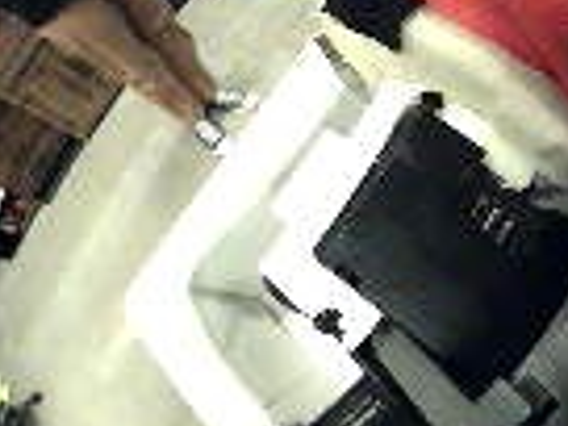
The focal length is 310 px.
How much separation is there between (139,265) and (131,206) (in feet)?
1.099

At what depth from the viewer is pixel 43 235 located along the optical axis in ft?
5.699

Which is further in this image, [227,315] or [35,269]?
[35,269]

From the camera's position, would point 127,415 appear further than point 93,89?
No

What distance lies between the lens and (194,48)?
117.1 cm

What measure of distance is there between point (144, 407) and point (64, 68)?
6.521 ft

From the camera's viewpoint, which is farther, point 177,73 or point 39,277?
point 39,277

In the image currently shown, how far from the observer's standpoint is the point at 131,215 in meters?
1.490

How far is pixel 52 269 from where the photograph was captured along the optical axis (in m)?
1.611

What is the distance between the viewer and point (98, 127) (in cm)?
182.8

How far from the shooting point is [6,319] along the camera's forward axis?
1.668m

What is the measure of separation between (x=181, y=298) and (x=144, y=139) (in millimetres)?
1603

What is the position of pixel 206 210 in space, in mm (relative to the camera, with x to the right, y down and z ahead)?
(-107, -4, 434)

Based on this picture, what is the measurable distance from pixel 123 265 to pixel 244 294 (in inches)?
52.28

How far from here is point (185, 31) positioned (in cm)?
108.8

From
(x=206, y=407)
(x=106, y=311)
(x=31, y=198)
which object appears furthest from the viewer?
(x=31, y=198)

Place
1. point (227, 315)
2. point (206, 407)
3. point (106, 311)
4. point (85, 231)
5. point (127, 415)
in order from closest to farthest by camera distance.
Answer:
point (227, 315)
point (206, 407)
point (127, 415)
point (106, 311)
point (85, 231)

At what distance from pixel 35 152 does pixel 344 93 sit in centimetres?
219.7

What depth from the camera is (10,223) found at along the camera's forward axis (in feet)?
5.667

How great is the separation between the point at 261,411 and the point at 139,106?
1910mm

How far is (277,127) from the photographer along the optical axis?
426 millimetres

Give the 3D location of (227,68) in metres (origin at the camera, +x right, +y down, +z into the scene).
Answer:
(-0.266, -0.771, 1.585)

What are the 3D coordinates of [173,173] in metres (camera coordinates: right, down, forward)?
(-0.531, -0.201, 1.470)
